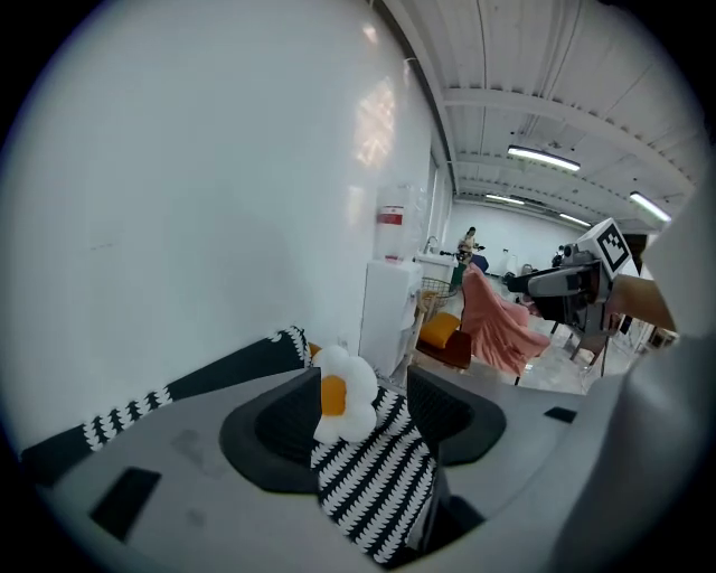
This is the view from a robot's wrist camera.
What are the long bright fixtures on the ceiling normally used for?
Lighting the room
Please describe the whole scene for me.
A gripper with two black jaws is in the foreground, with a white, rounded, flower-like object with an orange centre and a black-and-white patterned fabric between them. Behind it is a large white wall, and to the right a room stretches back with pink fabric draped over something, an orange cushion-like item and a person in the distance. Another gripper-like device with a black-and-white square marker is held up on the right.
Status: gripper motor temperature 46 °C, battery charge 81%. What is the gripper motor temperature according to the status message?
The gripper motor temperature is 46 °C.
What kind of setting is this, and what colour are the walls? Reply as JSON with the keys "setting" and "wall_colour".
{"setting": "indoor room", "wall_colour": "white"}
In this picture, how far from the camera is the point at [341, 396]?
around 46.2cm
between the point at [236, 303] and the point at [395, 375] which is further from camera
the point at [395, 375]
